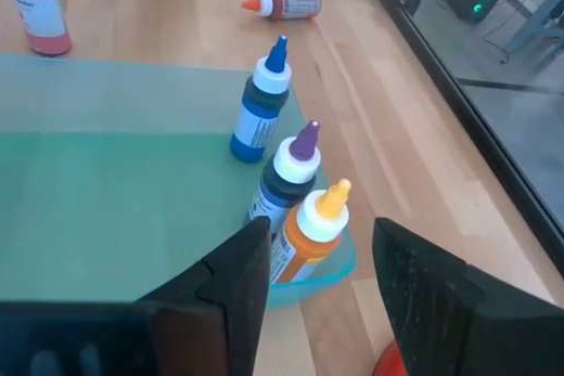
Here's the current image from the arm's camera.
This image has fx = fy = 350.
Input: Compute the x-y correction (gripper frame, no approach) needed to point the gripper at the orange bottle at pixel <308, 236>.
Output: right by 0.1 cm / down by 4.5 cm
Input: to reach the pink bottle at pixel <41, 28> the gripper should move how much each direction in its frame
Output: left by 23.0 cm / up by 7.3 cm / forward by 24.3 cm
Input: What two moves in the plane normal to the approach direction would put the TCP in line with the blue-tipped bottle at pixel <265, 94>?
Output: left by 2.8 cm / up by 2.2 cm
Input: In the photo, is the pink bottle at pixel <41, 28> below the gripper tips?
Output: nope
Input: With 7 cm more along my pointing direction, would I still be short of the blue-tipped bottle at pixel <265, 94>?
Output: yep
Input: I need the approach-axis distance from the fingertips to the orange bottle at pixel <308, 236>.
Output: approximately 8.2 cm
